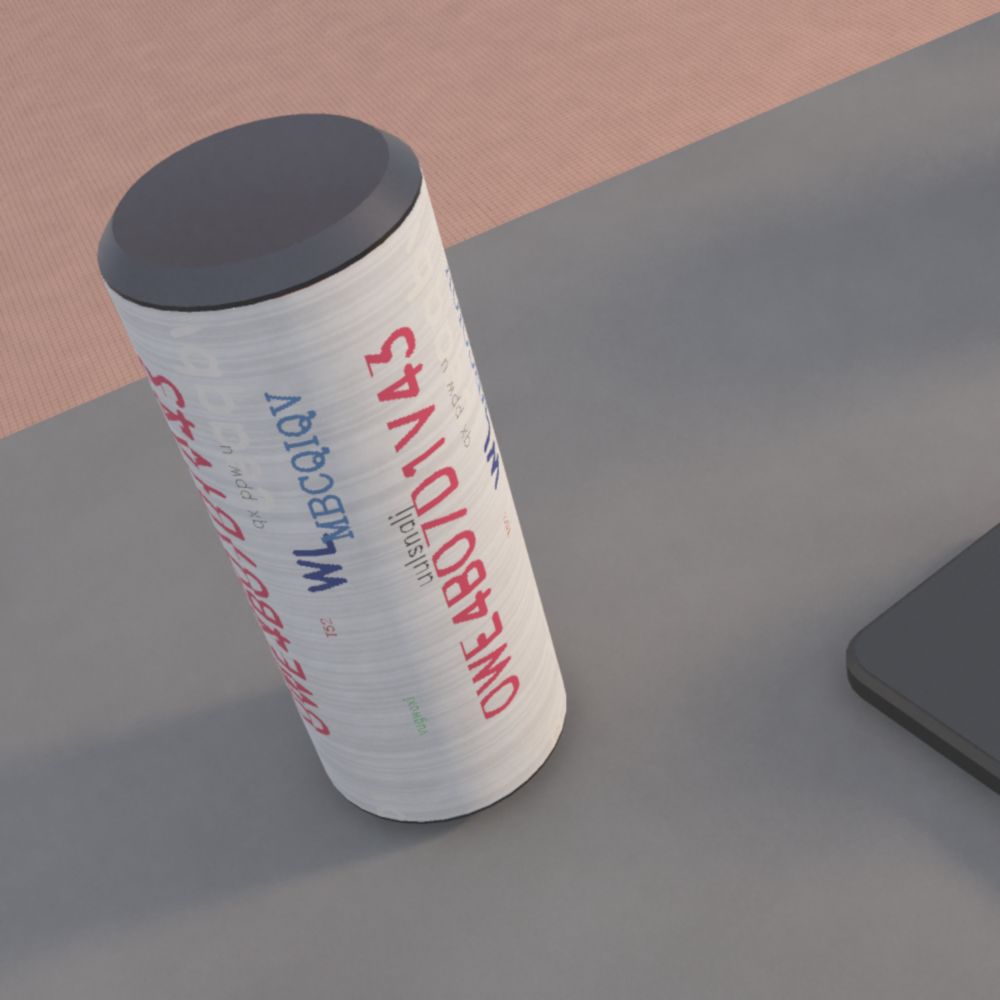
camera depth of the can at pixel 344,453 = 0.242 m
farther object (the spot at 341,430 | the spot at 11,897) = the spot at 11,897
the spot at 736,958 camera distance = 0.272 m
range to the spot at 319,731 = 0.296 m
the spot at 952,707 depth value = 0.292 m
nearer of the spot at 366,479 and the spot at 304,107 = the spot at 366,479
